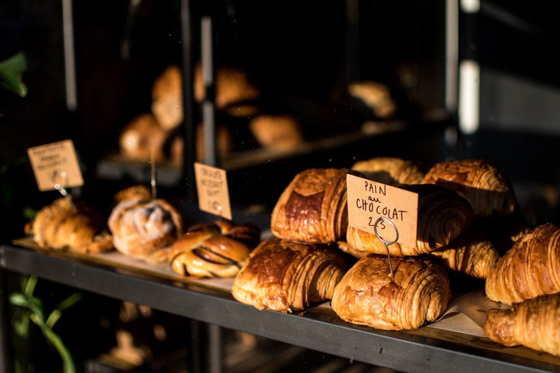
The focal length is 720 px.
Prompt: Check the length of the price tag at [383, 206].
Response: 3.1 inches

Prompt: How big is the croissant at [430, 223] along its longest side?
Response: 4.7 inches

